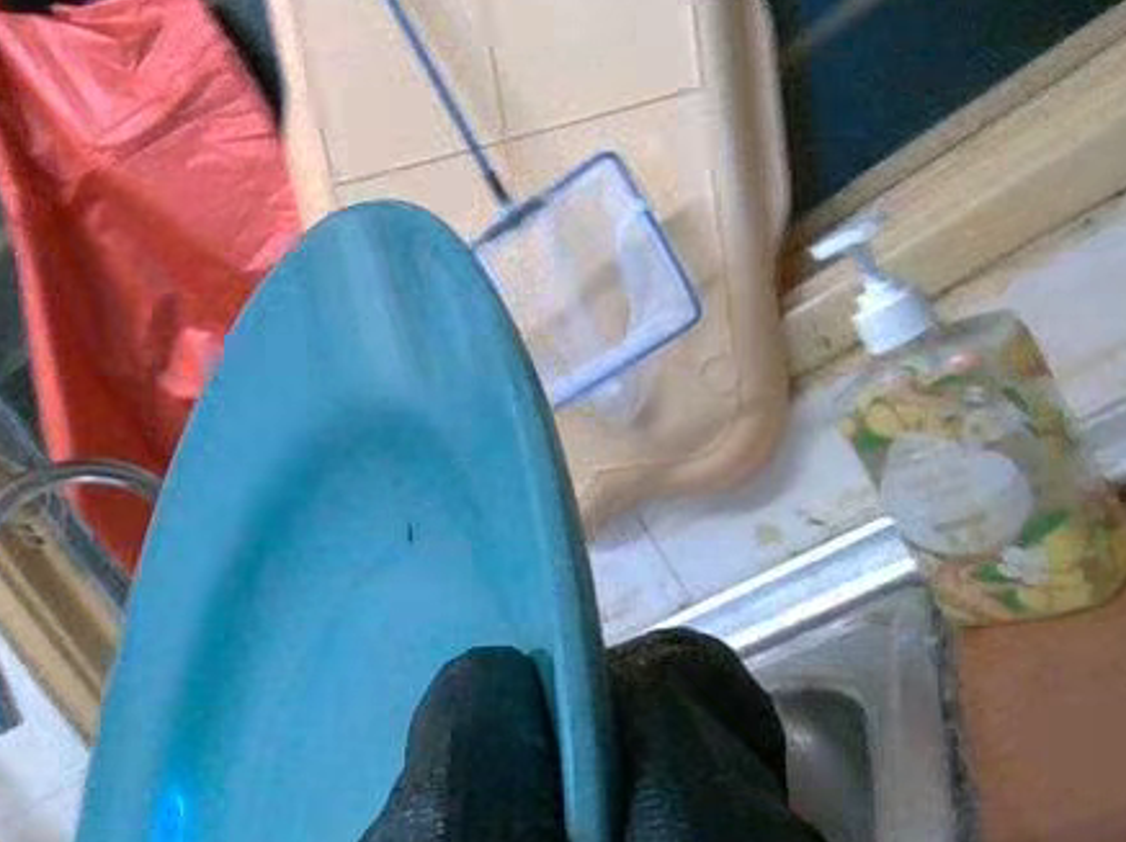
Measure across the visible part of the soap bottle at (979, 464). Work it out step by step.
Physical span ~ 18.2 cm
Endpoints: (853, 225), (1059, 614)
Apparent span = sqrt((1059 - 853)**2 + (614 - 225)**2) = 440 px
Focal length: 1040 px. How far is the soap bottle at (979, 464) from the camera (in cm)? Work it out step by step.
Distance = focal length * physical span / apparent span = 1040 * 18.2 / 440 = 43.0 cm
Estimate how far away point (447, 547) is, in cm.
14.9
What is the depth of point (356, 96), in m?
0.585
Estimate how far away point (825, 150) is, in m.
0.563
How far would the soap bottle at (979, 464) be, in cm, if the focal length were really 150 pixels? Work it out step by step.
Distance = focal length * physical span / apparent span = 150 * 18.2 / 440 = 6.2 cm
